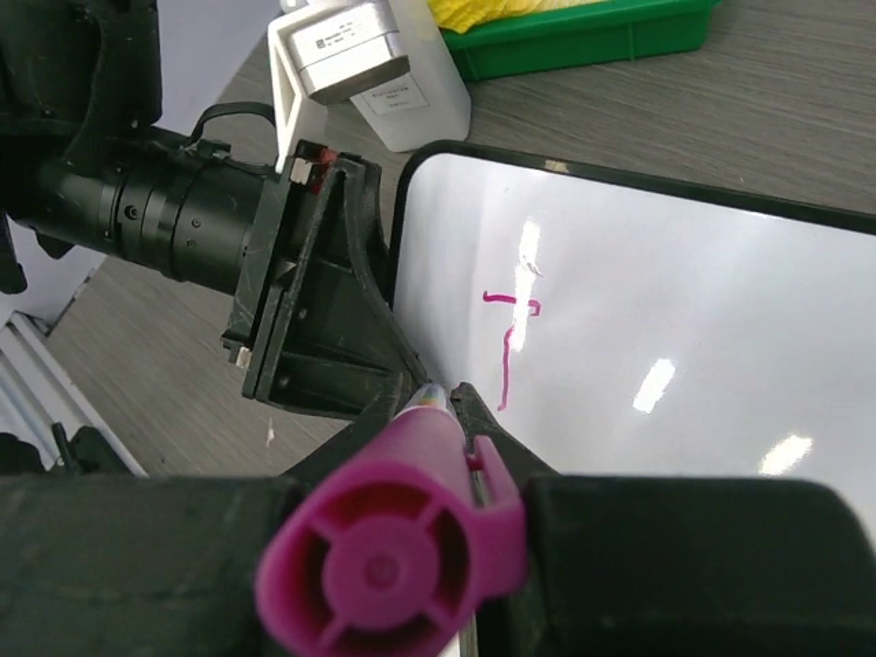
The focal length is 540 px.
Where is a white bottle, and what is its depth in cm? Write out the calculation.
Position in the image: (420, 108)
Edge pixels: (353, 103), (450, 59)
Span in pixels = sqrt((450 - 353)^2 + (103 - 59)^2) = 107 px
True span: about 8.0 cm
Distance from the camera = focal length * true span / span in pixels = 540 * 8.0 / 107 = 40.4 cm
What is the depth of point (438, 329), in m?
0.245
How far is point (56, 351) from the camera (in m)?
0.558
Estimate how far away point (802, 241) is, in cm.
16.7
